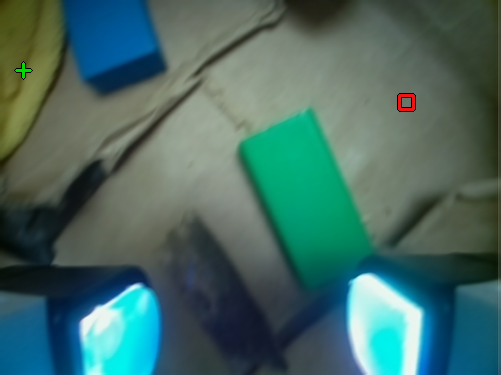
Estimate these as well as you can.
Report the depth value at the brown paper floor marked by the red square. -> about 102mm
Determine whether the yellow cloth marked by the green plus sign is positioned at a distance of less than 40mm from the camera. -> no
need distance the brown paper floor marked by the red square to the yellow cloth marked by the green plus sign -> about 154mm
